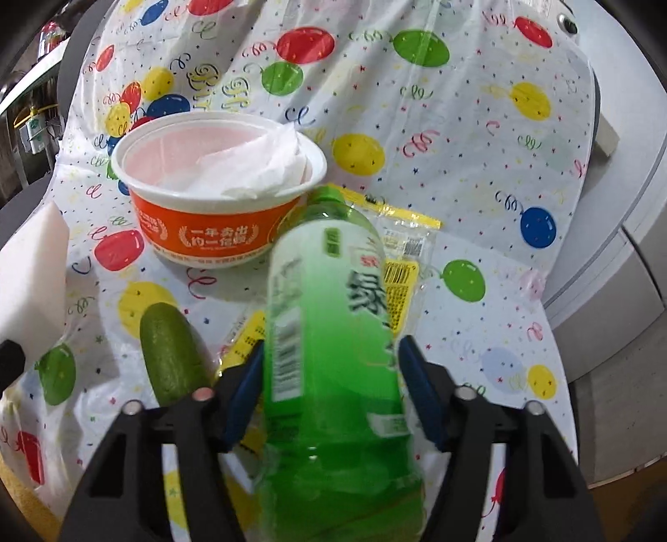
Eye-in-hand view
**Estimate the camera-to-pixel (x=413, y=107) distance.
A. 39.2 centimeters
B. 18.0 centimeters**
B.

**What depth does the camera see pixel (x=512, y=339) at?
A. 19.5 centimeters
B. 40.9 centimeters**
A.

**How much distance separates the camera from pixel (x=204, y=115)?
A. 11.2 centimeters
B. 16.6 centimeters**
B.

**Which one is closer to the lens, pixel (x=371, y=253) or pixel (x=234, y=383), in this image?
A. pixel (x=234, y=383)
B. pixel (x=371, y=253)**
A.

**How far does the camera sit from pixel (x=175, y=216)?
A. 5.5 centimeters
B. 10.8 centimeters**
B.

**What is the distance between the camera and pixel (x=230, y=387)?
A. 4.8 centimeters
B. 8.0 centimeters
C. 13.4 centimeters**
B.

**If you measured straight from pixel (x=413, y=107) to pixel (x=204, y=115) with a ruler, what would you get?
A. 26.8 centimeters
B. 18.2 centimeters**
B.

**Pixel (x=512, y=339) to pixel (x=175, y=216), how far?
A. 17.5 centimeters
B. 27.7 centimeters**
B.

